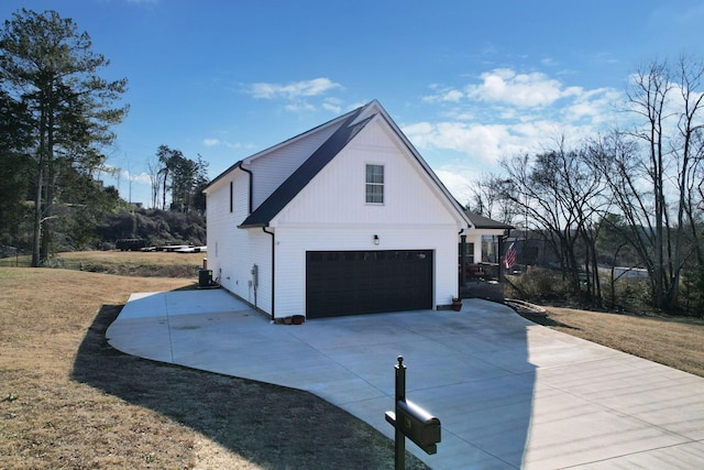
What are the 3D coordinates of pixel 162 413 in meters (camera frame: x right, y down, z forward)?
(-2.44, 2.29, 5.59)

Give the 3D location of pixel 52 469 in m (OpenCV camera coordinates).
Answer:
(-2.66, 2.08, 3.86)

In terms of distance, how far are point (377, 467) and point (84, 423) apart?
3.32 meters

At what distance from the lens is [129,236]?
6088 centimetres

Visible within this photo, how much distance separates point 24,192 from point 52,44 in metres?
8.77

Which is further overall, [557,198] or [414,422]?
[557,198]

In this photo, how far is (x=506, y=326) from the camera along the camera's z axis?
1280cm

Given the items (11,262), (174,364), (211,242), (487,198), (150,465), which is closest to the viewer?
(150,465)

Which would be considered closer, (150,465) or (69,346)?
(150,465)

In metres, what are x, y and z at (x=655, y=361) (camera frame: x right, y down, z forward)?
(6.68, 2.79, 9.59)

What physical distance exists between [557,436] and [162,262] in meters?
34.6

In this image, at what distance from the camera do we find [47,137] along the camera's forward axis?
2575 centimetres

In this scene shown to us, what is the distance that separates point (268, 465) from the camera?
4.51 meters

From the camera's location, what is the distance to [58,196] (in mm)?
28125

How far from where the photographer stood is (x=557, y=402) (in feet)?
22.8

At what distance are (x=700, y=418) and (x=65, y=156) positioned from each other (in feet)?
102

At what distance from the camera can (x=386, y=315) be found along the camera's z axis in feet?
46.1

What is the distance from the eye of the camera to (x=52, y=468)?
3881mm

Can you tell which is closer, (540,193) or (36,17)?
(36,17)

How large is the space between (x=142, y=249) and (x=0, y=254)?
45.9 ft

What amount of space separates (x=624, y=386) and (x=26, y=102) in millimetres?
30609

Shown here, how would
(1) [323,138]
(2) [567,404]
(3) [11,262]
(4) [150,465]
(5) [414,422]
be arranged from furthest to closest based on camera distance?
(3) [11,262] → (1) [323,138] → (2) [567,404] → (4) [150,465] → (5) [414,422]

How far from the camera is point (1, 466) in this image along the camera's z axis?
12.5ft
